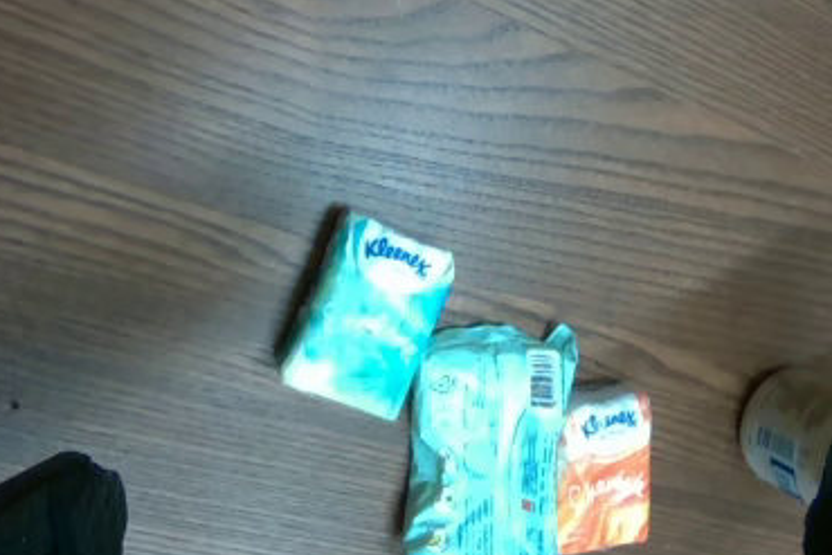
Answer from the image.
the green-lidded bottle at <821, 428> sideways correction: right 7.0 in
the green-lidded bottle at <821, 428> depth along approach from the jaw tips: 8.0 in
